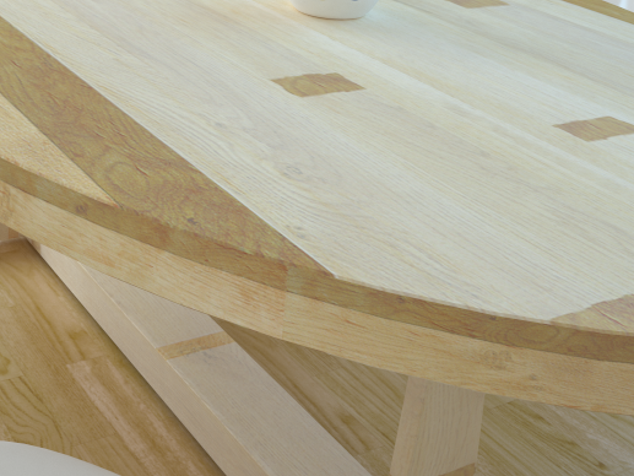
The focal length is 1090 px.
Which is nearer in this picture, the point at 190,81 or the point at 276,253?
the point at 276,253

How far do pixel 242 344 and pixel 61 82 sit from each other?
1.02 m

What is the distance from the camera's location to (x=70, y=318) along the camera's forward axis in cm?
210

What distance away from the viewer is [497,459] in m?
1.84

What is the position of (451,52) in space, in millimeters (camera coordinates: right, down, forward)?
(173, -238, 1382)

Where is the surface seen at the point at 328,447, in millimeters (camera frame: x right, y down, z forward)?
(16, 312, 1665)

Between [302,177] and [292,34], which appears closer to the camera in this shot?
[302,177]

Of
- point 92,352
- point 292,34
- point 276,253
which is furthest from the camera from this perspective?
point 92,352

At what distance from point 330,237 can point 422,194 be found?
131 millimetres

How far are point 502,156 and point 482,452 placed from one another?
0.91 meters

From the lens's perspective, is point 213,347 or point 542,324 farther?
point 213,347

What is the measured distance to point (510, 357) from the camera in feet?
2.60

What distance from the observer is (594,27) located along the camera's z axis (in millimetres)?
1569

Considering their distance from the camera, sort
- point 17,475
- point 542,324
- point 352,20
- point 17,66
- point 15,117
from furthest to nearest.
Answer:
point 352,20 > point 17,66 > point 15,117 > point 17,475 > point 542,324

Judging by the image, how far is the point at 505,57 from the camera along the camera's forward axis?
4.54 ft

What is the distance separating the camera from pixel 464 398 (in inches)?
52.1

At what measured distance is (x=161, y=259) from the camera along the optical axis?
0.87m

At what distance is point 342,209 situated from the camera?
91 centimetres

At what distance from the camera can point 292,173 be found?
3.19ft

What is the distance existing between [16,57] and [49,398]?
0.82m

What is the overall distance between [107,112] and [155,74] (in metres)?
0.14

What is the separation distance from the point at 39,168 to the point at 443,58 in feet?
1.98

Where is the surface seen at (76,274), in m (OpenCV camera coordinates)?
(-0.47, 0.07, 2.12)
